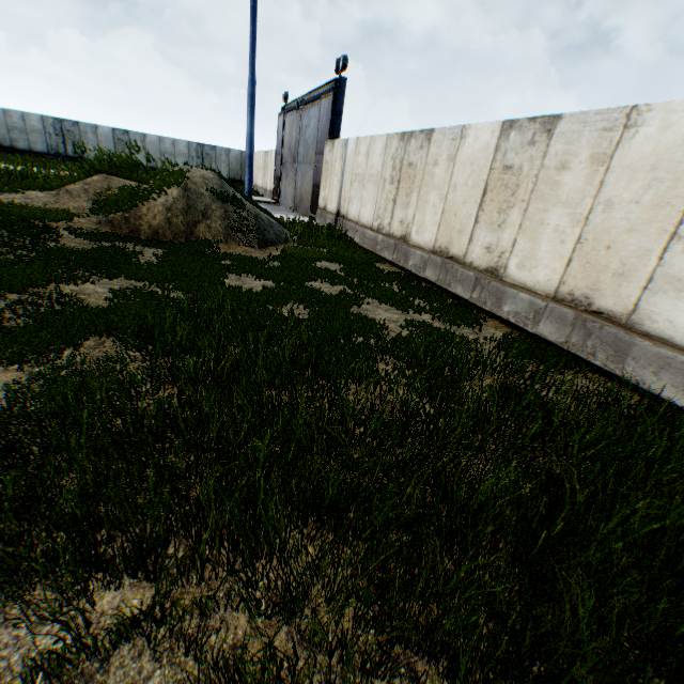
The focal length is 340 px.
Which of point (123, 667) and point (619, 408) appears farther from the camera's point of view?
point (619, 408)

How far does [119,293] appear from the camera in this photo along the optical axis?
5.41 meters

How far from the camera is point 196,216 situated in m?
9.71

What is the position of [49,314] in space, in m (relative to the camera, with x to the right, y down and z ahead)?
(-3.77, -0.35, 4.41)

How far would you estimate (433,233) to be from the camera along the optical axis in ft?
29.8

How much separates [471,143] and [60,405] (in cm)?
880

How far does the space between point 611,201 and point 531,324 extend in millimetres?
2275

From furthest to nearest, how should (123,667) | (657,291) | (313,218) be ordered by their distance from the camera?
(313,218) → (657,291) → (123,667)

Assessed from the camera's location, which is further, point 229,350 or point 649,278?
point 649,278

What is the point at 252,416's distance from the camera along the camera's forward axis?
3158 mm

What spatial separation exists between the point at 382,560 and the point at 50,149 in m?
41.2

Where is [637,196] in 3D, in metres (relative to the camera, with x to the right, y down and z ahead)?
(4.26, -2.10, 4.93)

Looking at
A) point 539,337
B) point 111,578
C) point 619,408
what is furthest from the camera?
point 539,337

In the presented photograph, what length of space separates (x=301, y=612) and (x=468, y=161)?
880 cm

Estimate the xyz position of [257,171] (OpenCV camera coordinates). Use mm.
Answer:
(-7907, -15864, 31828)

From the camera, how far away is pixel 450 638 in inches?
68.0

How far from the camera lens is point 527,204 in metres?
6.53

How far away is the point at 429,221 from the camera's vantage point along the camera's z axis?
9.23 m

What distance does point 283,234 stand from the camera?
11.9 meters

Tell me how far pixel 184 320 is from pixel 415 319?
163 inches

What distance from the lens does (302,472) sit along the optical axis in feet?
8.41

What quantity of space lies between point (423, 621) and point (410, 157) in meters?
10.6

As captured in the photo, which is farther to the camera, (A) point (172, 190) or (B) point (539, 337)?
(A) point (172, 190)
